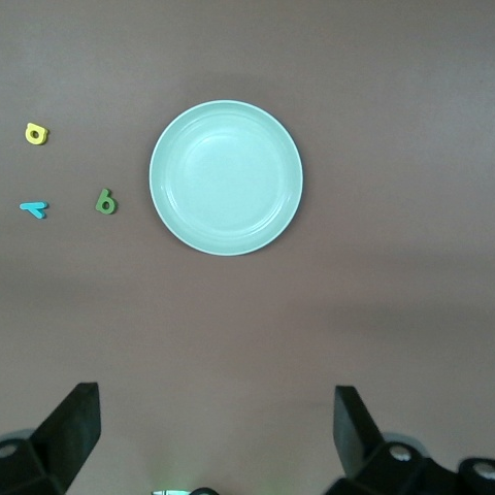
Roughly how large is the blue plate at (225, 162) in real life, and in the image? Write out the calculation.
Actual size ~ 20.0 cm
Edge pixels: (226, 100), (226, 255)
Size in pixels = 255 - 100 = 155 px
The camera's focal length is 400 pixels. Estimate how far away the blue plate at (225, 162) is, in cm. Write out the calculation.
Depth = focal length * actual size / size in pixels = 400 * 20.0 / 155 = 51.6 cm
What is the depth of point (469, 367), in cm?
59.5
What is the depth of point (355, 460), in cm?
12.0
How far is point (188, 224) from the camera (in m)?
0.545
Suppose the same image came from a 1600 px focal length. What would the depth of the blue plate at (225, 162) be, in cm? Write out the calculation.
Depth = focal length * actual size / size in pixels = 1600 * 20.0 / 155 = 206.5 cm
